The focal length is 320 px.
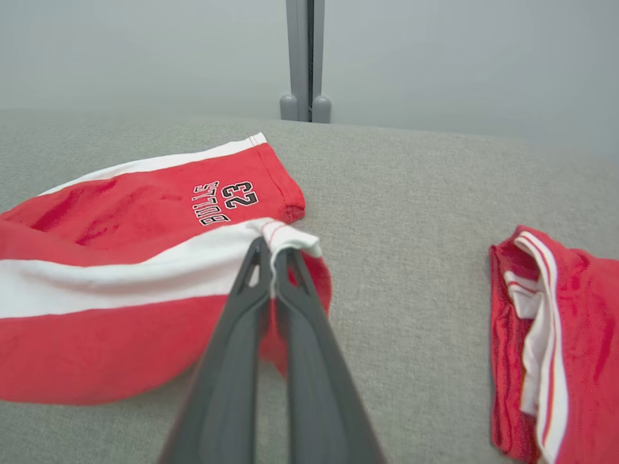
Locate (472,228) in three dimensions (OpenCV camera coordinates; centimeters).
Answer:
(14.1, -0.3, 28.9)

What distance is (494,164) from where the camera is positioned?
1.143ft

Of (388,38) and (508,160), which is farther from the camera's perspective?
(388,38)

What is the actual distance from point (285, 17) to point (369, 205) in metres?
0.436

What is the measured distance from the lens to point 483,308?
0.244 m

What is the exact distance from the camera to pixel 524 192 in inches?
12.57

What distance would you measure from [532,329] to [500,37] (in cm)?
50.2

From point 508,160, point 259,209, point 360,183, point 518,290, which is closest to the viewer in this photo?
point 518,290

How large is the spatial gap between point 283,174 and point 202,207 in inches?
3.45

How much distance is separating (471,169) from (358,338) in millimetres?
223

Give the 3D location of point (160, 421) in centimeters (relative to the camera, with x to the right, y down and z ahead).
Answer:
(-9.7, 12.4, 19.5)

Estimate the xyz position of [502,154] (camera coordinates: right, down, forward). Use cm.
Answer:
(21.1, -8.6, 36.4)

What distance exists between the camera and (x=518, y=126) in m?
0.618

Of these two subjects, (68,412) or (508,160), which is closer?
(68,412)

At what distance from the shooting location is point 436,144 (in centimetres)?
37.6

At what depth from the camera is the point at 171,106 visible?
2.394 ft

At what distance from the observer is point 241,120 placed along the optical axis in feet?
1.370

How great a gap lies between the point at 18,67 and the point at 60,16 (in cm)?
26.0

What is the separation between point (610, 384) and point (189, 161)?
385 millimetres

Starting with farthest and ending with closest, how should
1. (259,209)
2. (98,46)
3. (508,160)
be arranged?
(98,46) → (508,160) → (259,209)

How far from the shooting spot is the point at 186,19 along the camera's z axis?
0.568 meters

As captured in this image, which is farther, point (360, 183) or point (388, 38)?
point (388, 38)

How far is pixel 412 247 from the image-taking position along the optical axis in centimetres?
27.4
